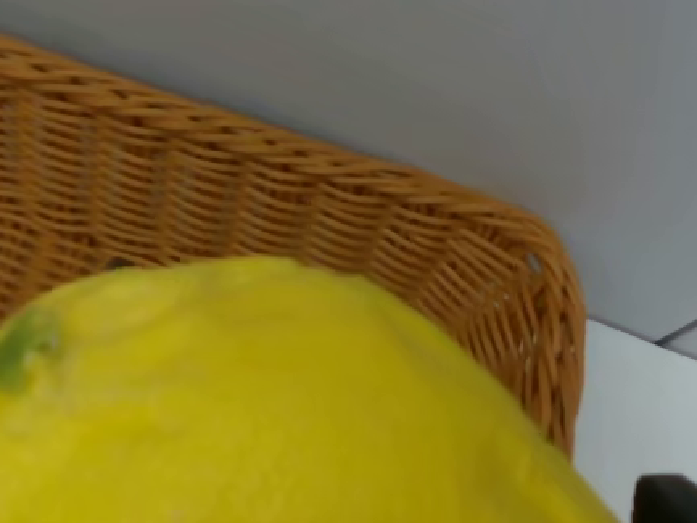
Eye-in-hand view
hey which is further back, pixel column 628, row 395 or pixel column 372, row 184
Pixel column 628, row 395
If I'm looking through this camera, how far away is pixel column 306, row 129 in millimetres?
346mm
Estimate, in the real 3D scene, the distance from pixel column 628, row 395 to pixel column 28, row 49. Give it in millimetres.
250mm
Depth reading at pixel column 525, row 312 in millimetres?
331mm
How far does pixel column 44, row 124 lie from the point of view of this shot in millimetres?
322mm
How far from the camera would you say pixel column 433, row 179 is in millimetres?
328mm
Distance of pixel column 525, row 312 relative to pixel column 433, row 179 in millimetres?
55mm
